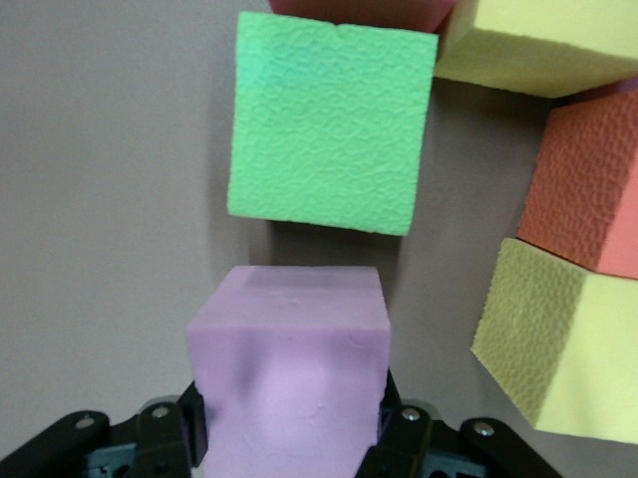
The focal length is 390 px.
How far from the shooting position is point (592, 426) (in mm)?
140

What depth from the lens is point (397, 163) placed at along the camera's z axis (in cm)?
12.2

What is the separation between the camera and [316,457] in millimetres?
127

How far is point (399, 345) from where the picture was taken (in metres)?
0.199

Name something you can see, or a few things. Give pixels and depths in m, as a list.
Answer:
- pink block [290,367]: 0.118 m

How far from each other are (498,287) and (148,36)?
0.650 feet

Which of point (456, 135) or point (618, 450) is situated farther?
point (618, 450)

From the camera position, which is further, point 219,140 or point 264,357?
point 219,140

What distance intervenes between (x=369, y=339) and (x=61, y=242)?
0.166 meters

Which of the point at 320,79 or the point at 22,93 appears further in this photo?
the point at 22,93

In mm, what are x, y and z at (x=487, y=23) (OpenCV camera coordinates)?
(49, -65, 113)

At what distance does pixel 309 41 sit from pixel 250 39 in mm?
18

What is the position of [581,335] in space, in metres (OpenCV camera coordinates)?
(0.090, 0.032, 0.132)

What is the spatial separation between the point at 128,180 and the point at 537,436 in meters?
0.252

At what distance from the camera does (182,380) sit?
20.7 cm

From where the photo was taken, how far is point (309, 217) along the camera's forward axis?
126 millimetres

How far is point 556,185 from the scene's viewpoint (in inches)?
6.26

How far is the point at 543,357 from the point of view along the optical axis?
145 mm
